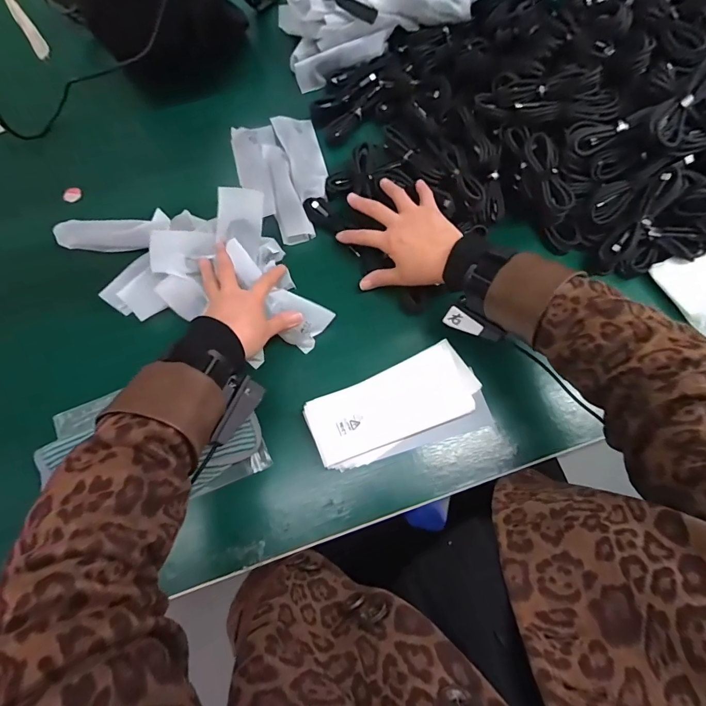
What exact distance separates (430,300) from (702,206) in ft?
1.066

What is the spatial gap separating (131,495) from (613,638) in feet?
0.939

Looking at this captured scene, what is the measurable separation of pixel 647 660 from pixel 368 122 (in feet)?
2.071

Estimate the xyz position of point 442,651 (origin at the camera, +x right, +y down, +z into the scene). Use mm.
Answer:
(47, 159, 209)

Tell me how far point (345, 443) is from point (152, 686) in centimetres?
25.3

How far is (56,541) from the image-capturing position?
0.727 ft

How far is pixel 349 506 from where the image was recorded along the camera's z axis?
1.387ft

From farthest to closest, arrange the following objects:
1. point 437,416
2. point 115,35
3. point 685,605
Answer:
point 115,35 → point 437,416 → point 685,605

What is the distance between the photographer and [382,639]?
23.2cm

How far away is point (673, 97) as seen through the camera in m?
0.415

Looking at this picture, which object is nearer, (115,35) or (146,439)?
(146,439)

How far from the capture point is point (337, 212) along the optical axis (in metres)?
0.521

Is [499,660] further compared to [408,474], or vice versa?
[408,474]

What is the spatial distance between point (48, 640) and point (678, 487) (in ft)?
1.213

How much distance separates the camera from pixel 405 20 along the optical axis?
59.0 centimetres

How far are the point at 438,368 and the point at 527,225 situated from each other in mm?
251

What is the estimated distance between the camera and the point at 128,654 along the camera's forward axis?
0.654 ft

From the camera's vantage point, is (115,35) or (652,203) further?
(115,35)

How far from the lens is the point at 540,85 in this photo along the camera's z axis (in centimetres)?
47.0

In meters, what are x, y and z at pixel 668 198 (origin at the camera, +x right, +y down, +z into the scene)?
(0.357, -0.174, 0.446)

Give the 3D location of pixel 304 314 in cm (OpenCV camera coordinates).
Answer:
(-5.6, -4.5, 46.0)

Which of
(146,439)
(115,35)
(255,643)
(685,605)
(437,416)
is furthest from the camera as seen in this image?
(115,35)

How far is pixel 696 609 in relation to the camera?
19.1 cm
